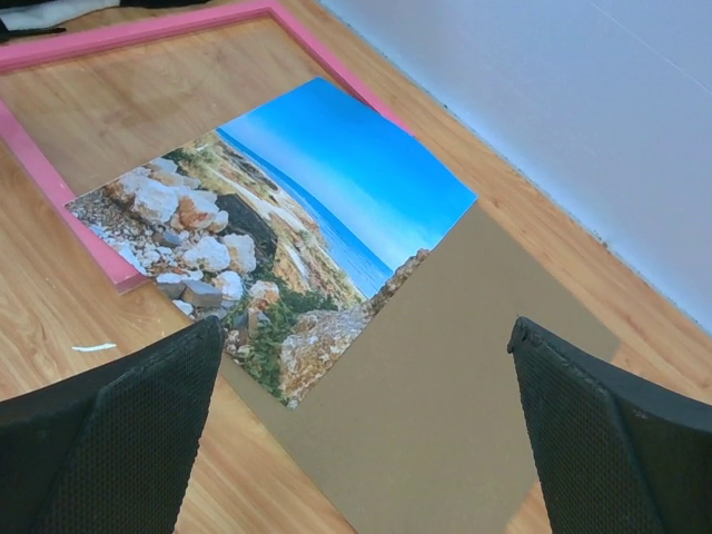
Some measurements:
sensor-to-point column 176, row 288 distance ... 46 cm
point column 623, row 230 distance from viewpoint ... 69 cm
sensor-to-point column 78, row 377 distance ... 10 cm
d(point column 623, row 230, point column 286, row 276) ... 51 cm
